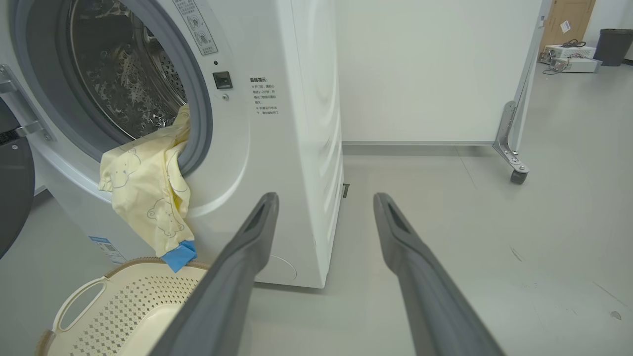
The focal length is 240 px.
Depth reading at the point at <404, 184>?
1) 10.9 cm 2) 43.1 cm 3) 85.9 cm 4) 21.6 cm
3)
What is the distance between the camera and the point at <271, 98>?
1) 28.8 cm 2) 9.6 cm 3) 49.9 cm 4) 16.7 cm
1)
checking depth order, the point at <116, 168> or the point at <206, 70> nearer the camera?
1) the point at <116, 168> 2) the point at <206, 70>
2)
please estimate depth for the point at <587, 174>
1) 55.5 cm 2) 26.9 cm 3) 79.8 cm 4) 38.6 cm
3)
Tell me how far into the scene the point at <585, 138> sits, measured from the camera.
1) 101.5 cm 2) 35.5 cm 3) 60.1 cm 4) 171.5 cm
1)
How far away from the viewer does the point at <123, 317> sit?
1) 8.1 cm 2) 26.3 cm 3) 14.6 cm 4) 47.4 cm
4)
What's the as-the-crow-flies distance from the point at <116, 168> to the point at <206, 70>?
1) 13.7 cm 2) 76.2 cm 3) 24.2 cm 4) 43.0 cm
3)
